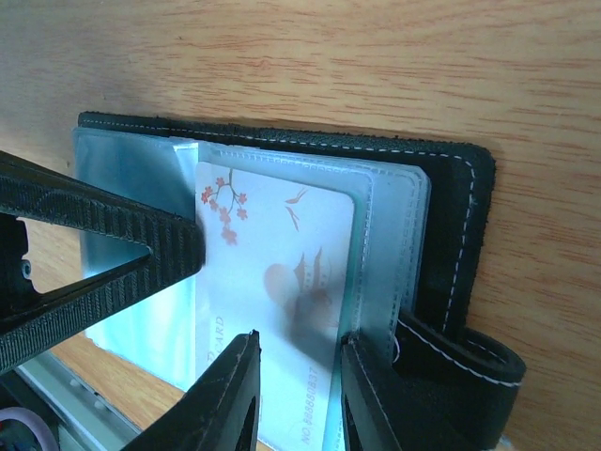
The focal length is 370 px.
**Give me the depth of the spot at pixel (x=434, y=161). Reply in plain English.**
Seen from the camera, the spot at pixel (x=434, y=161) lies at a depth of 7.9 cm.

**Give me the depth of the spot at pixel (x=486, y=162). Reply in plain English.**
Seen from the camera, the spot at pixel (x=486, y=162) lies at a depth of 7.4 cm.

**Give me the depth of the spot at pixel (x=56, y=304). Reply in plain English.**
Seen from the camera, the spot at pixel (x=56, y=304) lies at a depth of 10.1 cm.

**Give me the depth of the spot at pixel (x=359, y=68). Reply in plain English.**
Seen from the camera, the spot at pixel (x=359, y=68) lies at a depth of 8.7 cm.

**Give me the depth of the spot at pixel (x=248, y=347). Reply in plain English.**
Seen from the camera, the spot at pixel (x=248, y=347) lies at a depth of 8.5 cm.

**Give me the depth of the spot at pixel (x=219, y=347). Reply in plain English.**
Seen from the camera, the spot at pixel (x=219, y=347) lies at a depth of 12.2 cm.

